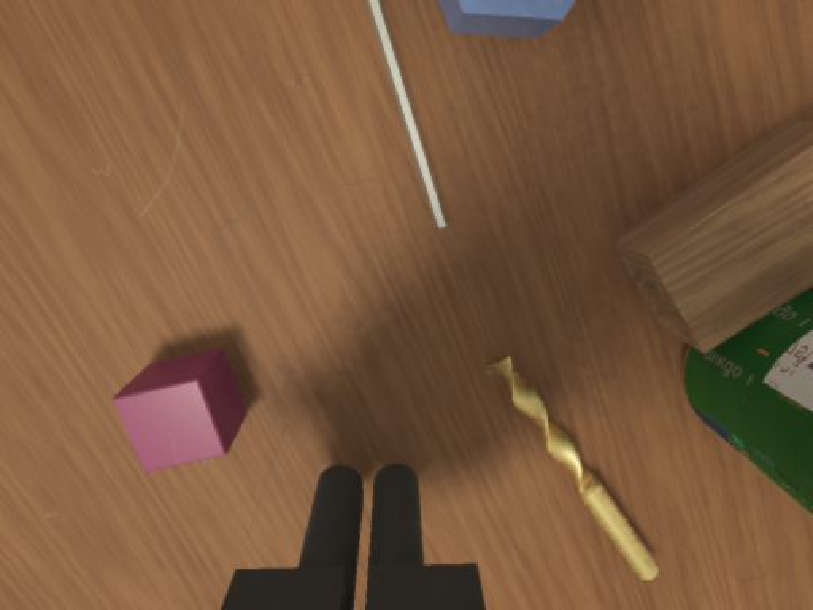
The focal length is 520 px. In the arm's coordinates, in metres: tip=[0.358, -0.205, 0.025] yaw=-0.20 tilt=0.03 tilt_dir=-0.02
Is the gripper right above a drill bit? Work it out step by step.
Drill bit: pixel (585, 477)
Going straight down, the gripper lands at: (369, 467)
Offset right in the image ≈ 0.070 m
Offset up in the image ≈ -0.003 m
Image right, in the arm's axes = (cos(yaw), sin(yaw)) = (cos(-0.20), sin(-0.20)) = (0.980, -0.199)
Image up, in the arm's axes = (-sin(yaw), cos(yaw)) = (0.199, 0.980)
Move = offset right × image right + offset up × image up = 0.070 × (0.980, -0.199) + (-0.003) × (0.199, 0.980) = (0.068, -0.017) m
Goal = tip + move = (0.358, -0.205) + (0.068, -0.017) = (0.426, -0.222) m
Length of the move = √(0.068² + (-0.017)²) = 0.070 m
Lined up (within 0.02 m)? 0.070 ≥ 0.02, so no
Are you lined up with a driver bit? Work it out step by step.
Driver bit: pixel (407, 111)
Going straight down, the gripper lands at: (369, 467)
Offset right in the image ≈ 0.014 m
Offset up in the image ≈ 0.109 m
Image right, in the arm's axes = (cos(yaw), sin(yaw)) = (cos(-0.20), sin(-0.20)) = (0.980, -0.199)
Image up, in the arm's axes = (-sin(yaw), cos(yaw)) = (0.199, 0.980)
Move = offset right × image right + offset up × image up = 0.014 × (0.980, -0.199) + 0.109 × (0.199, 0.980) = (0.035, 0.104) m
Goal = tip + move = (0.358, -0.205) + (0.035, 0.104) = (0.393, -0.101) m
Length of the move = √(0.035² + 0.104²) = 0.110 m
Lined up (within 0.02 m)? 0.110 ≥ 0.02, so no
